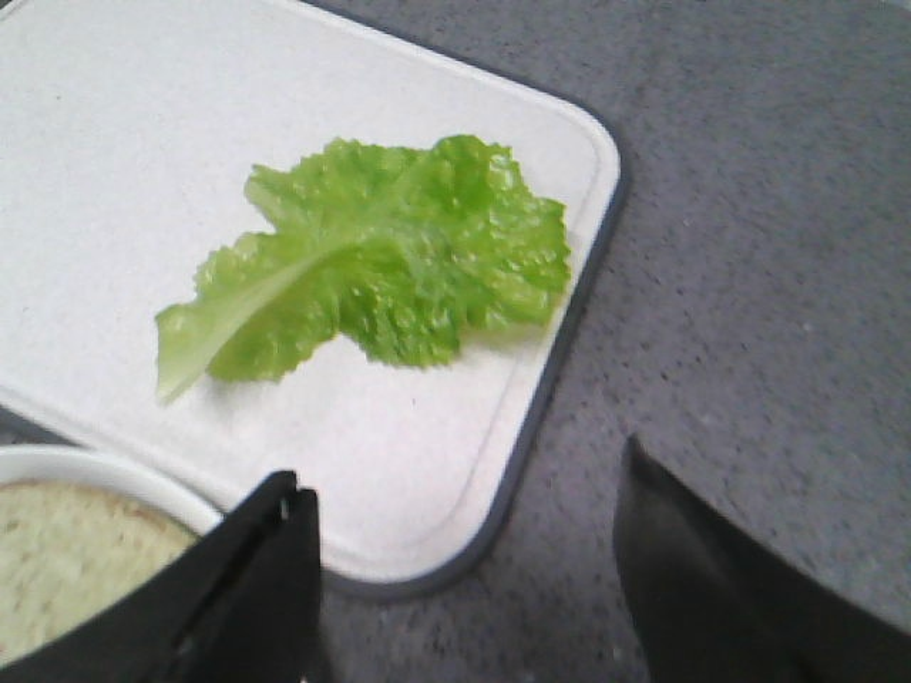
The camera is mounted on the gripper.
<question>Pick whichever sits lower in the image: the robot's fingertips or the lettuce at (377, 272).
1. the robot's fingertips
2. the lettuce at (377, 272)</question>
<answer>1.</answer>
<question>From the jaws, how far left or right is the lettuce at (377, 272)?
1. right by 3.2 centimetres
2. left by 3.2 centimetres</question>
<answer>2.</answer>
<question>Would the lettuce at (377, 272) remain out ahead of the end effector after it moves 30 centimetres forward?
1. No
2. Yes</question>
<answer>1.</answer>
